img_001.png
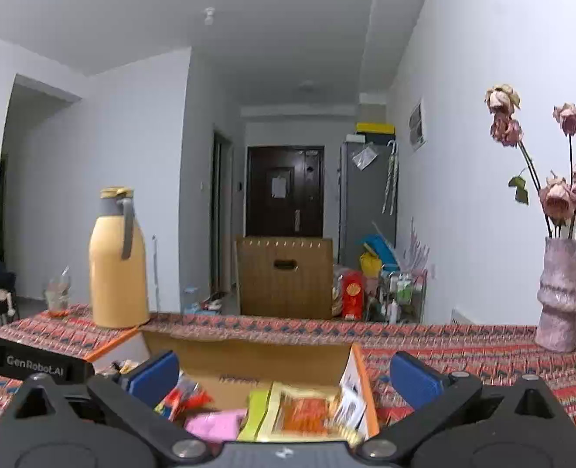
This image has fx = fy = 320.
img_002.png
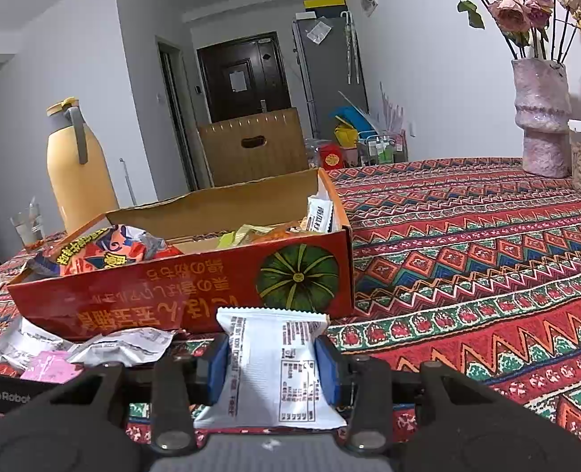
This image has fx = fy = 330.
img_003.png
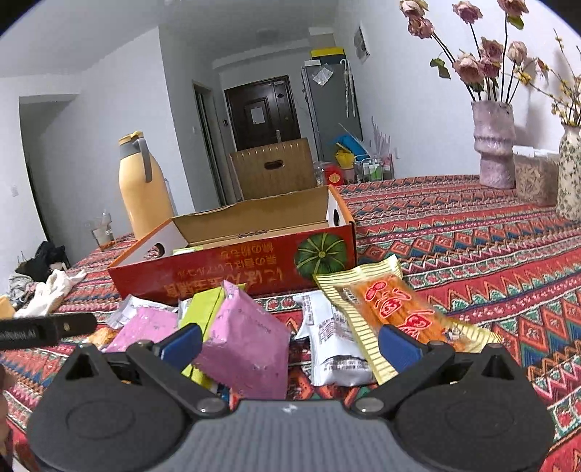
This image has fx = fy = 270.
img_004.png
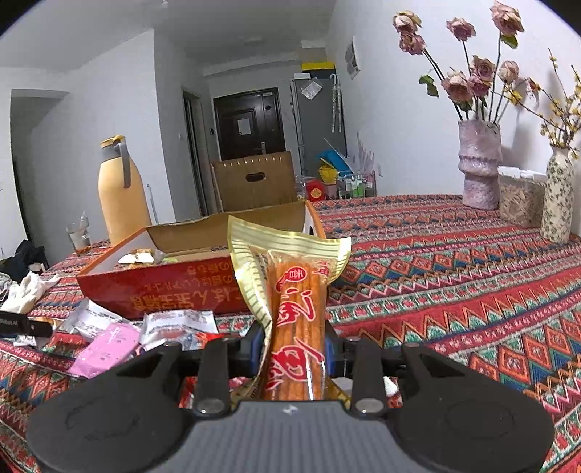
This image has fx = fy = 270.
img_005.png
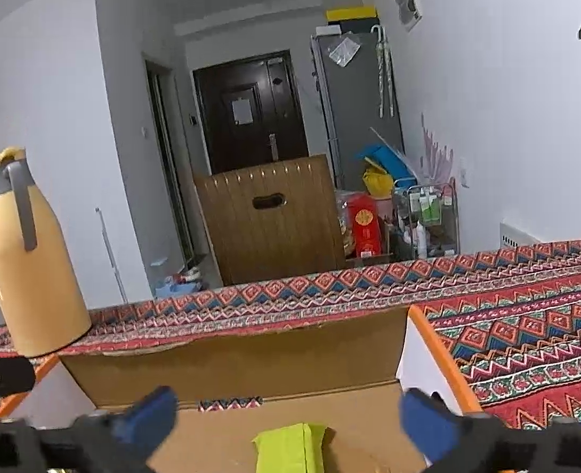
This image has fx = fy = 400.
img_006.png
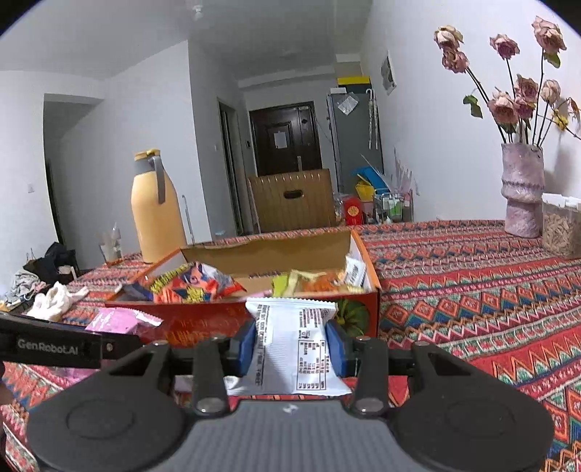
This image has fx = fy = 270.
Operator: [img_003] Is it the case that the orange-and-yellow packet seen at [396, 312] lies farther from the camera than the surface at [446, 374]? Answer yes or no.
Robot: Yes.
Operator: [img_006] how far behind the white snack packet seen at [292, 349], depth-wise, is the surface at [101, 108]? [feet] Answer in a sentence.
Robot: The additional distance from the camera to the surface at [101, 108], beyond the white snack packet seen at [292, 349], is 7.8 feet.
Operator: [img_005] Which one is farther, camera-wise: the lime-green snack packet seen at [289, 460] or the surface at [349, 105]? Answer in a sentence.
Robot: For the lime-green snack packet seen at [289, 460] versus the surface at [349, 105], the deeper object is the surface at [349, 105].
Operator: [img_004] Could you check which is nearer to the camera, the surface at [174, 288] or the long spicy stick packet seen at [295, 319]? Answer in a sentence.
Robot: Depth-wise, of the surface at [174, 288] and the long spicy stick packet seen at [295, 319], the nearer is the long spicy stick packet seen at [295, 319].
